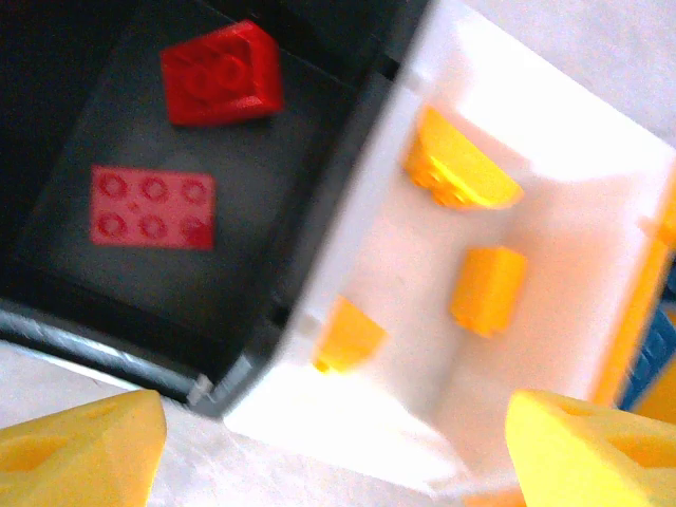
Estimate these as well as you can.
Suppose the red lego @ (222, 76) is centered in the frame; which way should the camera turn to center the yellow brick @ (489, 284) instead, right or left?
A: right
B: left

A

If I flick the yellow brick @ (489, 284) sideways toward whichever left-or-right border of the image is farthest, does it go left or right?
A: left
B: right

A

